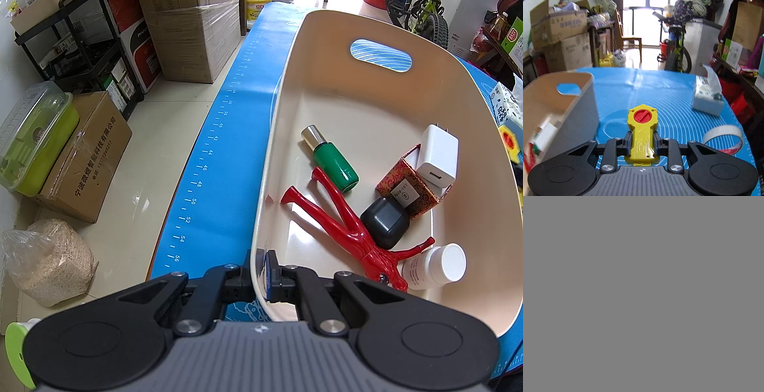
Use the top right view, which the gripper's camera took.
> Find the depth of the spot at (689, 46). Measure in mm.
1424mm.
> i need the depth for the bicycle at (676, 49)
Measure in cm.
86.1cm.
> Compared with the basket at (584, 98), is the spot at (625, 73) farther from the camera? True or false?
True.
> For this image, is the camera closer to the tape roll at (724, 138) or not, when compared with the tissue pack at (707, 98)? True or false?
True.
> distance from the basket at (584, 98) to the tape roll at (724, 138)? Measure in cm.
31.4cm.
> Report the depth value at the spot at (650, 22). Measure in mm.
2504mm.
